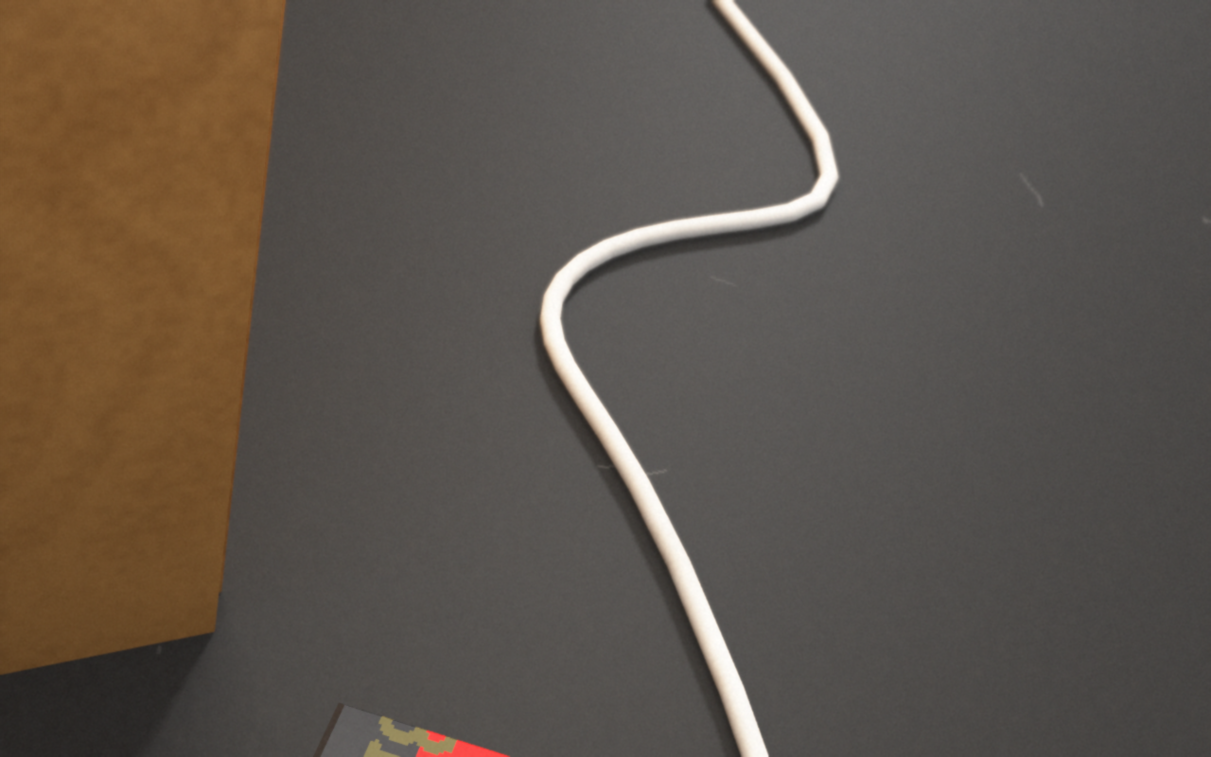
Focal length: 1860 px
- further back: pixel (977, 755) or pixel (265, 171): pixel (977, 755)
- est. distance pixel (216, 372) to pixel (1142, 641): 17 cm
- pixel (1142, 641) or pixel (202, 160) farther away: pixel (1142, 641)
- camera-to-pixel (53, 457) distance: 25 cm
- pixel (216, 372) camera depth: 25 cm
- pixel (977, 755) to pixel (202, 160) straight line: 15 cm
- distance camera to pixel (160, 197): 23 cm
